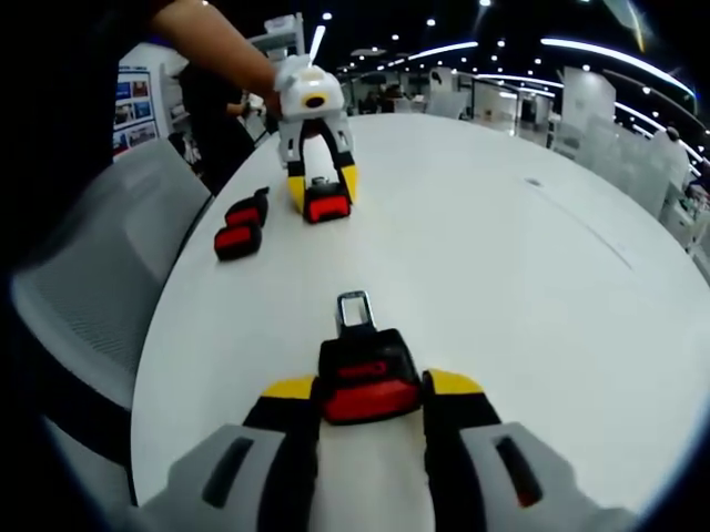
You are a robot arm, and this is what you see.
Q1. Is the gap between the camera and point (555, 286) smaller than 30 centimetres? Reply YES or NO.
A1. YES

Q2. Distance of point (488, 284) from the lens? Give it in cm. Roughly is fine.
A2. About 17 centimetres.

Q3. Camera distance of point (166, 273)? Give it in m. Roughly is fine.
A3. 0.25 metres from the camera.

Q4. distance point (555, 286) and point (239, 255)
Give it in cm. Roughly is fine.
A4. The distance is about 32 centimetres.

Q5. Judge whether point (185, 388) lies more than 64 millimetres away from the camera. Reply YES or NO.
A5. YES

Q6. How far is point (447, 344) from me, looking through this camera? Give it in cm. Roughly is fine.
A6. Roughly 14 centimetres from the viewpoint.

